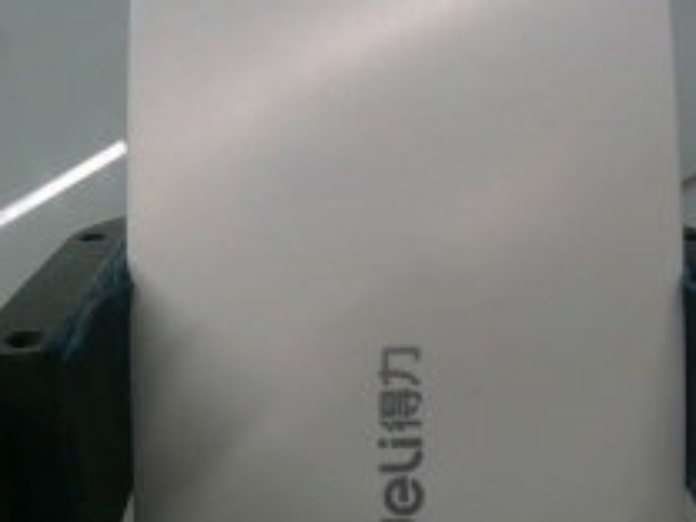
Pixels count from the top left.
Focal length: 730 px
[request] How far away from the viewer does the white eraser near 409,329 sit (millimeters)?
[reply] 93
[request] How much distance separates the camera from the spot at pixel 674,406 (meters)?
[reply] 0.093
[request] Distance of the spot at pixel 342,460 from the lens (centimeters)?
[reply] 9.2
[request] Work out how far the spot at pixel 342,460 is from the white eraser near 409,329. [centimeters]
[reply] 1.9
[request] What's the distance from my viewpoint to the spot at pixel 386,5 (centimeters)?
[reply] 10.0
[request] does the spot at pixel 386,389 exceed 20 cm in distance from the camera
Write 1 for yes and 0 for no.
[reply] 0
